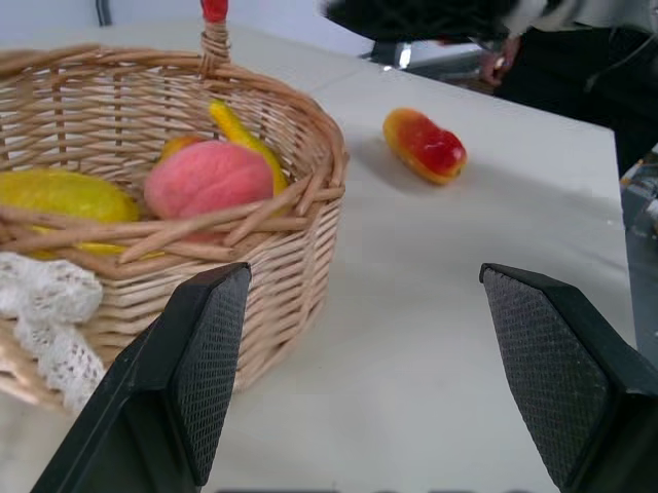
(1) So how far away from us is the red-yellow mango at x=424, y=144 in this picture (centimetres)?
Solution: Estimated at 37.4 cm.
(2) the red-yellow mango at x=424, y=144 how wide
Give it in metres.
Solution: About 0.047 m.
